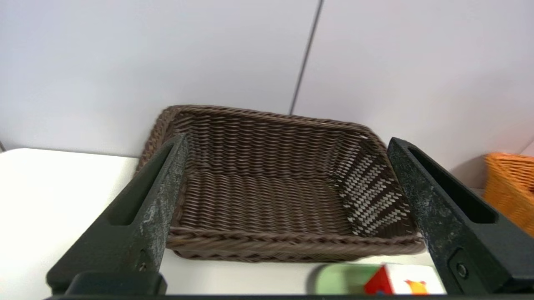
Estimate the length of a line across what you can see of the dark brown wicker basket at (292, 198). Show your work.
Real size ≈ 18.6 cm
Edges: (278, 260), (285, 115)
Size in pixels = √((285 - 278)² + (260 - 115)²) = 145 px
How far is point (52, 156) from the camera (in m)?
0.39
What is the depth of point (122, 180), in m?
0.38
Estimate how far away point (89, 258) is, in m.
0.06
